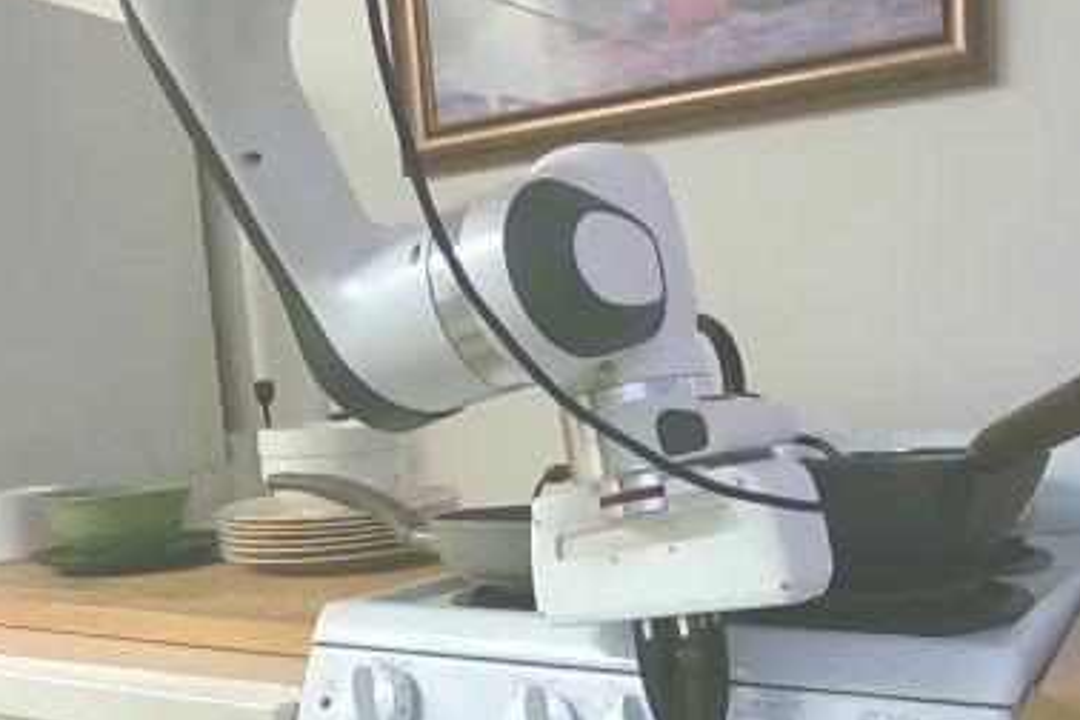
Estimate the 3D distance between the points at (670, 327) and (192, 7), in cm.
25.9
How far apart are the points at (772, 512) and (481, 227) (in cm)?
18.9
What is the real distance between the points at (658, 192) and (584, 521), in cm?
18.4
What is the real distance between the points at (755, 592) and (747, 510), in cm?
4.2
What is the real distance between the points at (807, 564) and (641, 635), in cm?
12.2
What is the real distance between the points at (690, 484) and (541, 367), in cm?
9.8
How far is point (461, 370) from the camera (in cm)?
53.8
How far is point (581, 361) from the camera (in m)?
0.532
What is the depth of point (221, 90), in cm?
49.6
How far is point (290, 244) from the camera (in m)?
0.542
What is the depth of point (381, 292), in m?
0.537
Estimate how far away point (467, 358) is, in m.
0.532
